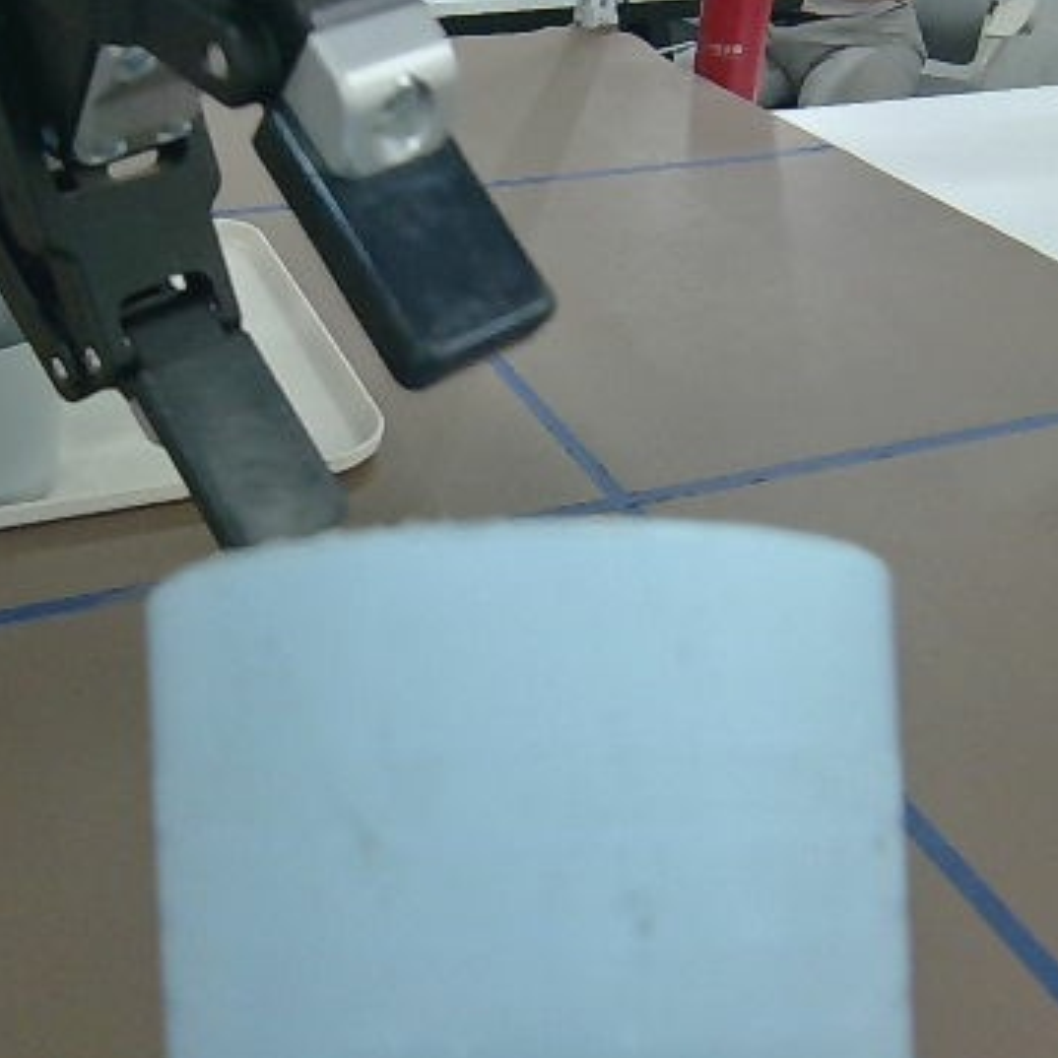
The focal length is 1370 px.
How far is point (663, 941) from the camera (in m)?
0.096
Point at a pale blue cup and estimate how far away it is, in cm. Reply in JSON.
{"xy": [527, 805], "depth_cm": 9.7}
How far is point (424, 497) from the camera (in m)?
0.618
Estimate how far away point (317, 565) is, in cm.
10.8
